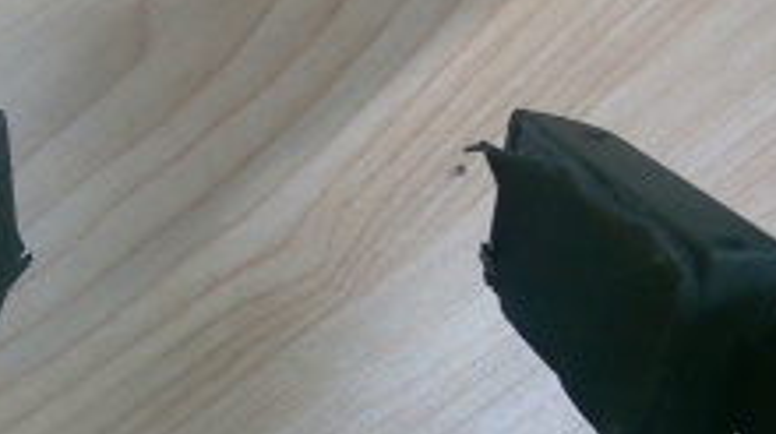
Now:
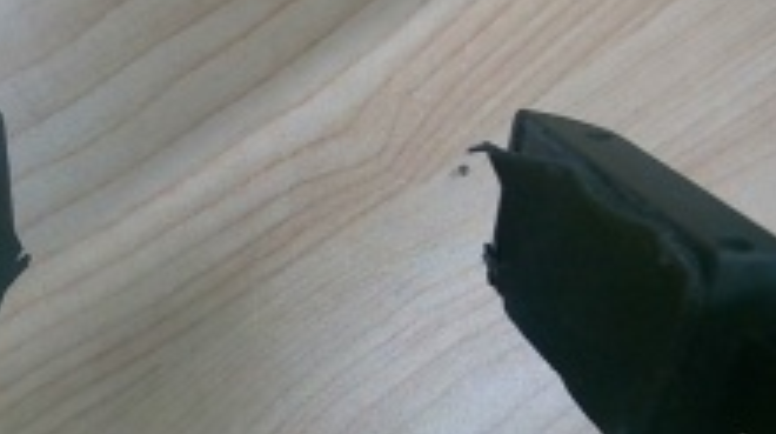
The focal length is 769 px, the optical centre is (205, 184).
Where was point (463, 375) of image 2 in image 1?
out of view
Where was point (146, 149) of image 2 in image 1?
[86, 280]
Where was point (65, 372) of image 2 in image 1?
out of view
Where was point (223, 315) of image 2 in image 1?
out of view
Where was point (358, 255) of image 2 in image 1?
[299, 374]
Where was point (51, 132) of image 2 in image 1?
out of view
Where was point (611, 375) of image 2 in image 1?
on the gripper
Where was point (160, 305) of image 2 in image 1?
out of view
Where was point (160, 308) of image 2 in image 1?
out of view
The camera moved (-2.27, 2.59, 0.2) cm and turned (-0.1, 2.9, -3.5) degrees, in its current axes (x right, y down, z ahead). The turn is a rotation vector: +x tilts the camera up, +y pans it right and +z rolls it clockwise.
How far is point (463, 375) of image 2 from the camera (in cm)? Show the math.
Match in image 1: out of view, so can't triangulate
Estimated depth ≈ 15.7 cm
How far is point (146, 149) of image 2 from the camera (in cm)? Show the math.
Match in image 1: (86, 280)
Lens distortion: small
Without the rotation = (86, 280) rotated by (0.1, -2.9, 3.5) degrees = (40, 271)
Parallax in y = 271 − 149 = 122 px
Pixels from centre = 271 − 184 = 87 px
Depth = (focal length × move down − pixels from centre × move ahead) ÷ parallax = (769 × 2.59 − 87 × 0.2) ÷ 122 = (1991.71 − 17.4) ÷ 122 = 1974.31 ÷ 122 = 16.2 cm
